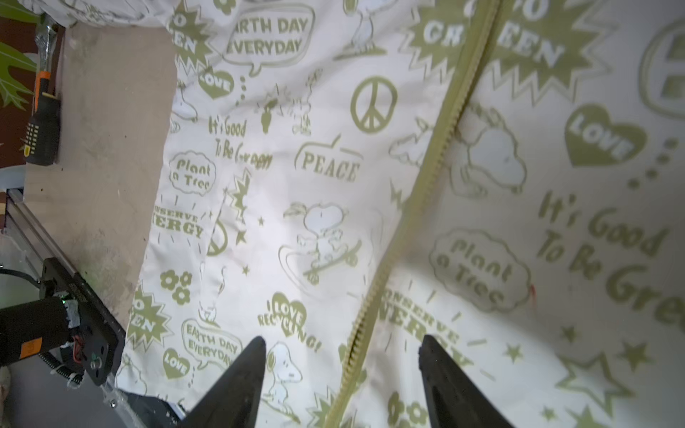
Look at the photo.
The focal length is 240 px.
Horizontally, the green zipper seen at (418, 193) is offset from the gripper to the right.
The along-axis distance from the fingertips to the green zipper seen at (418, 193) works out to 2.8 inches.
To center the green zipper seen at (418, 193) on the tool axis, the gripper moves 1.8 inches to the right and 1.4 inches up.
